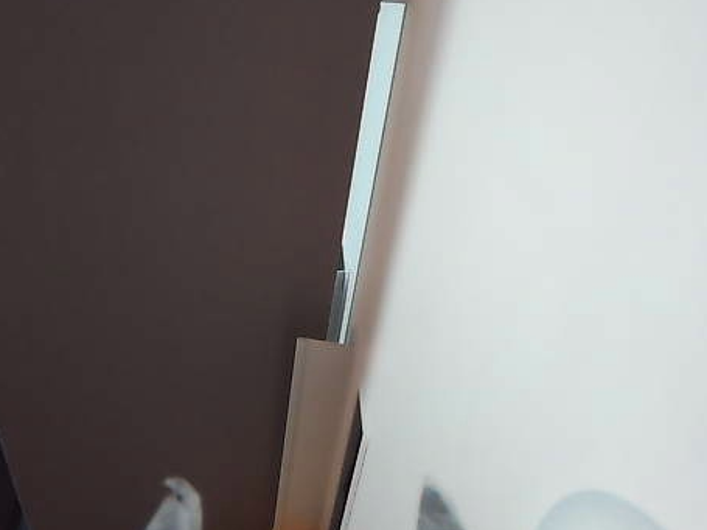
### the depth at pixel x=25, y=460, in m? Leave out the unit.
0.773

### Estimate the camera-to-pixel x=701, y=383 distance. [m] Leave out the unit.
0.161

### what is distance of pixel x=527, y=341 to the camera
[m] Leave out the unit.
0.261

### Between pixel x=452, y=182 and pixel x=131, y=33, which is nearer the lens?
pixel x=452, y=182

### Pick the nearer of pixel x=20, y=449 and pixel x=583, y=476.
pixel x=583, y=476

